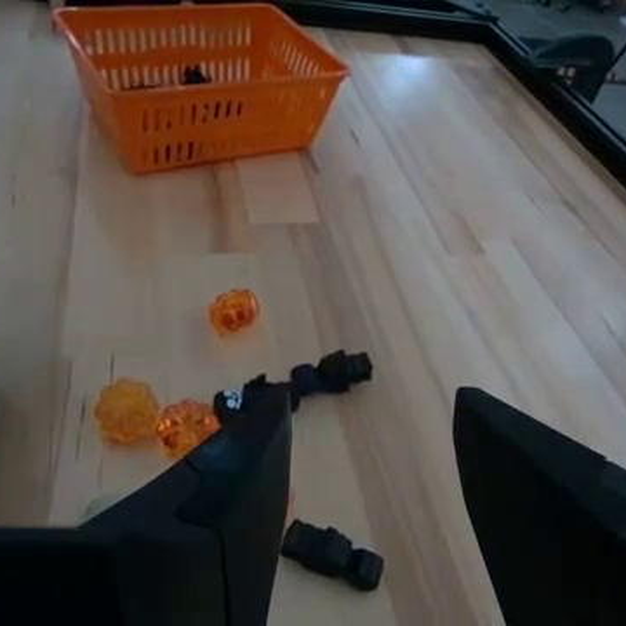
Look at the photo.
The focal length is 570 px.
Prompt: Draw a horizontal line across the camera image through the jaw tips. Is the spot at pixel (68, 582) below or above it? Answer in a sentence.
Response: The spot at pixel (68, 582) appears below the jaw tips in the camera image.

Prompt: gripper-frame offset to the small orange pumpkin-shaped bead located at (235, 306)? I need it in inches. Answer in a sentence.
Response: Go 1.9 inches left, 1.2 inches down and 5.8 inches forward.

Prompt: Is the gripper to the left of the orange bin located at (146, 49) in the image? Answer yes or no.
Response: no

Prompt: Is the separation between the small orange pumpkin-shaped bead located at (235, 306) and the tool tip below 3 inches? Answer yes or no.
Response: no

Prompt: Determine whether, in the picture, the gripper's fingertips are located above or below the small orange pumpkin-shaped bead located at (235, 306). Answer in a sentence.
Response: The gripper's fingertips appear below the small orange pumpkin-shaped bead located at (235, 306) in the picture.

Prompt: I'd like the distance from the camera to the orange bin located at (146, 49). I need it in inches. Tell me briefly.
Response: Depth: 14.8 inches.

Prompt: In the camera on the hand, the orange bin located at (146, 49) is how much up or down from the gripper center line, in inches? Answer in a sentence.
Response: Move 3.5 inches up.

